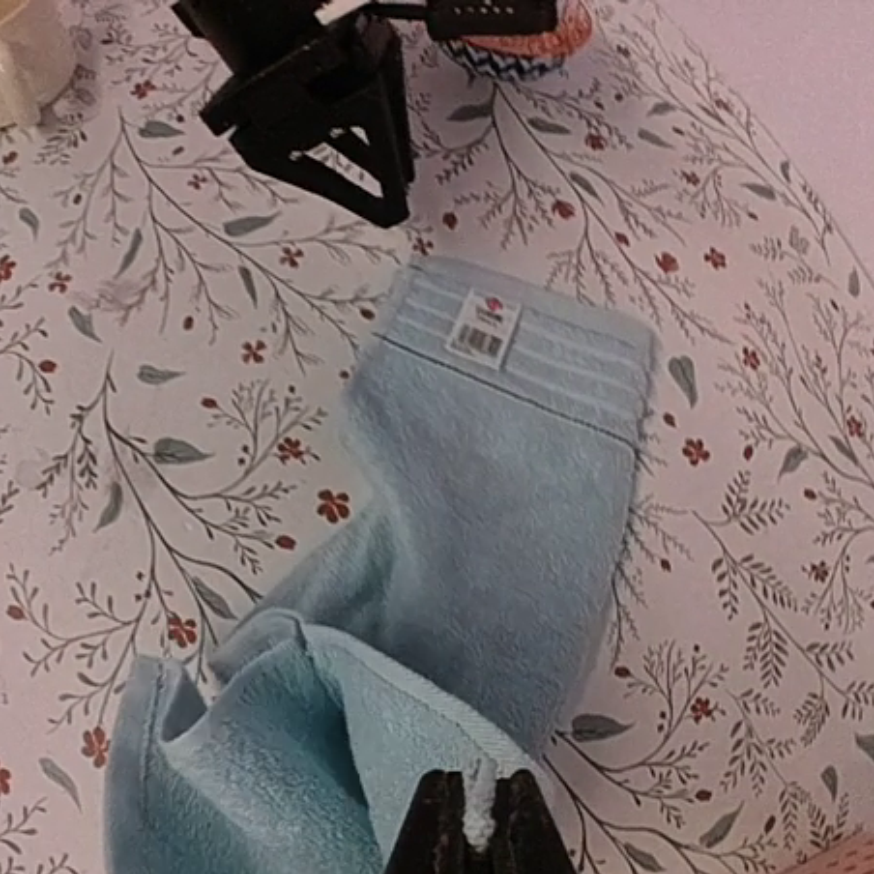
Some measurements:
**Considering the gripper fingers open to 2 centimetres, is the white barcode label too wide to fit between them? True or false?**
True.

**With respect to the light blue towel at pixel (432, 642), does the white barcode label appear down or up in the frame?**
Up.

